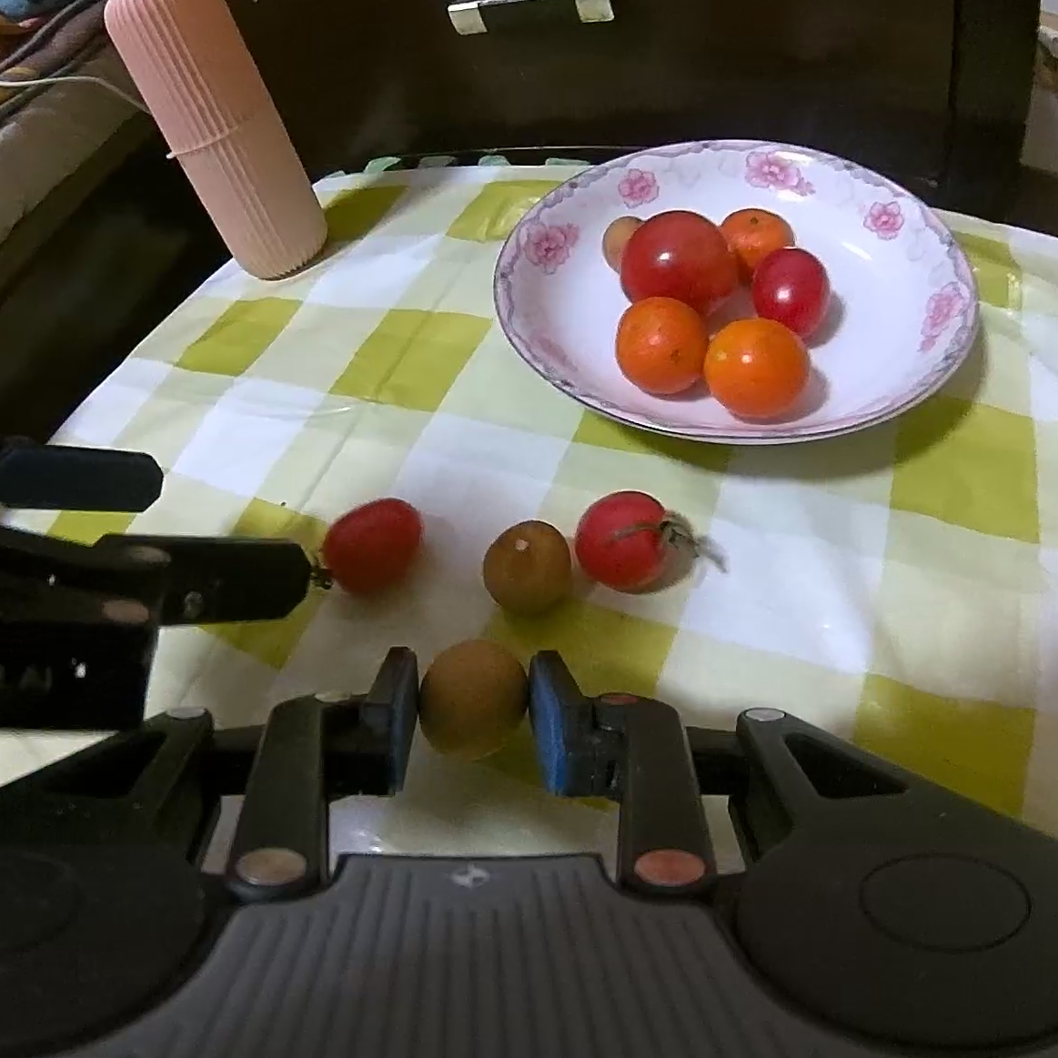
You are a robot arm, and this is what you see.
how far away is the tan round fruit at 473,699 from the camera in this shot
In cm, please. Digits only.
13.3
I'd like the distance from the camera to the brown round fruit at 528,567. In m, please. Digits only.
0.189
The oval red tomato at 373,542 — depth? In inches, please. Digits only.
8.1
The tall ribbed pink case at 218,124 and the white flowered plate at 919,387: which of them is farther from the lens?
tall ribbed pink case
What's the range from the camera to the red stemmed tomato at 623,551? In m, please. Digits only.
0.185
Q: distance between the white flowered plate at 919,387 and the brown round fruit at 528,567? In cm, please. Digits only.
12.9
